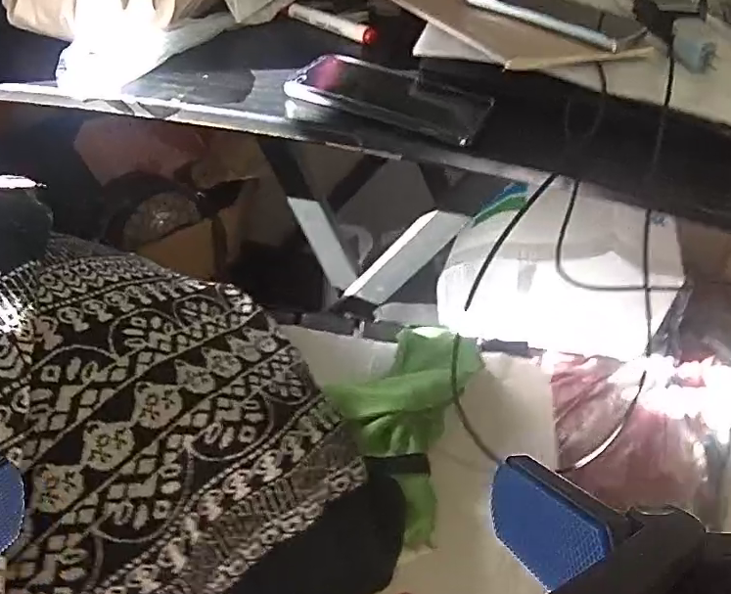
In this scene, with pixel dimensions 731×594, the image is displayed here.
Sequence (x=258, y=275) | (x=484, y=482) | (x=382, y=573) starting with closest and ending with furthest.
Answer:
(x=382, y=573) → (x=484, y=482) → (x=258, y=275)

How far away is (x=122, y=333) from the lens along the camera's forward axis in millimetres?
432

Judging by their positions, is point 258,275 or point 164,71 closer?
point 164,71

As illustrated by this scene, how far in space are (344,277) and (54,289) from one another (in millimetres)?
402

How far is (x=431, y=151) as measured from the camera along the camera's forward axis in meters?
0.561

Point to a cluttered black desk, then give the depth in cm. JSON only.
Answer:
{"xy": [194, 95], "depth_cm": 59.5}

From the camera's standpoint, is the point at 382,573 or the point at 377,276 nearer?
the point at 382,573

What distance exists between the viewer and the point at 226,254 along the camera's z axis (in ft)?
3.698

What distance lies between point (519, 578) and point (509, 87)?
0.400 m

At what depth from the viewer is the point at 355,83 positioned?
60.5 cm

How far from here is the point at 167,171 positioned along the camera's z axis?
103.8 cm

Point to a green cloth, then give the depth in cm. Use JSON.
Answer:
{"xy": [400, 389], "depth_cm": 62.0}

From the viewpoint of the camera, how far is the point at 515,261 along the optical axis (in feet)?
3.107

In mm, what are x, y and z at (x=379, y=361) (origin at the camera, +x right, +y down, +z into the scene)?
(13, 60, 686)

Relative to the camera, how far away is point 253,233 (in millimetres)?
1161

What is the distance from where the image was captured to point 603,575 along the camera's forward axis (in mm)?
77

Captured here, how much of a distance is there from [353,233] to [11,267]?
1.440ft

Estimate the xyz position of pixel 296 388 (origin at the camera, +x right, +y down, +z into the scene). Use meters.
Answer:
(-0.049, 0.066, 0.528)

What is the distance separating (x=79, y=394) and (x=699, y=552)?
1.216ft
